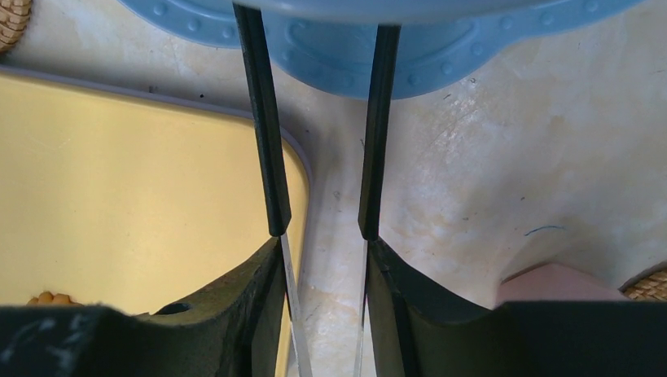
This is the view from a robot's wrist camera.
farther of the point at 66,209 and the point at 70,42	The point at 66,209
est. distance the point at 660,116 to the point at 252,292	17.9 centimetres
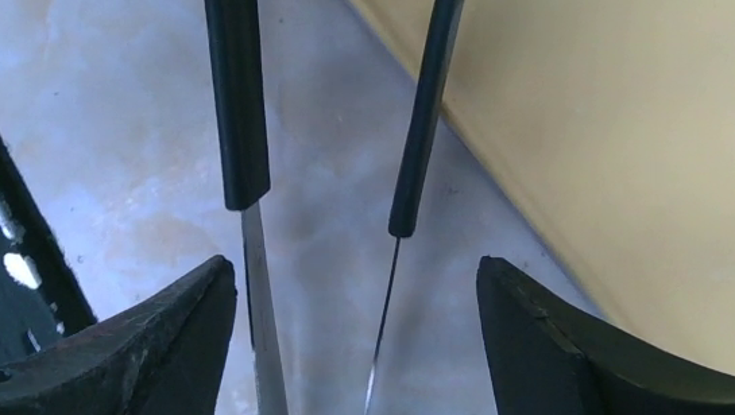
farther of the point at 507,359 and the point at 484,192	The point at 484,192
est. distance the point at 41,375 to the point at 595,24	14.5 centimetres
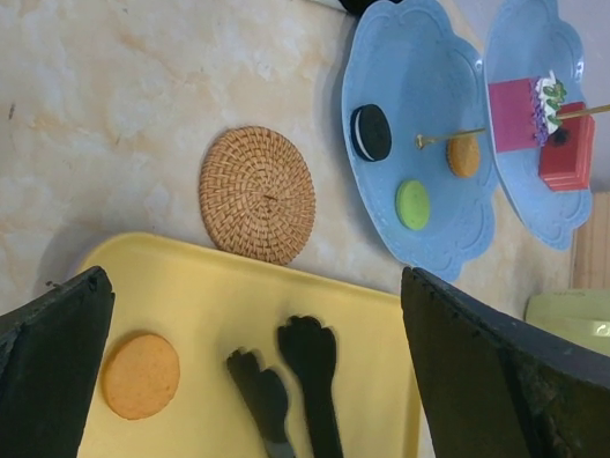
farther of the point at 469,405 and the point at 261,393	The point at 261,393
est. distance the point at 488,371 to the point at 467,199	45.0 centimetres
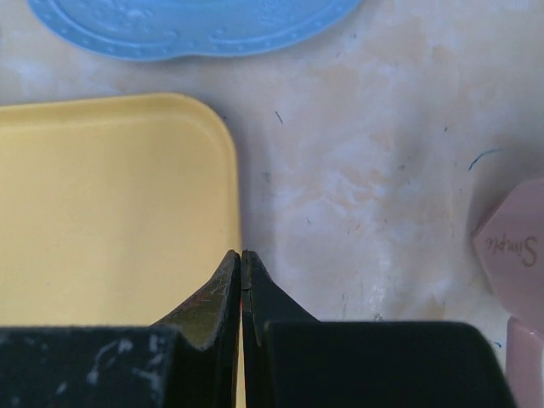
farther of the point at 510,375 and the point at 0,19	The point at 0,19
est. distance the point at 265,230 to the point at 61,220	10.7 centimetres
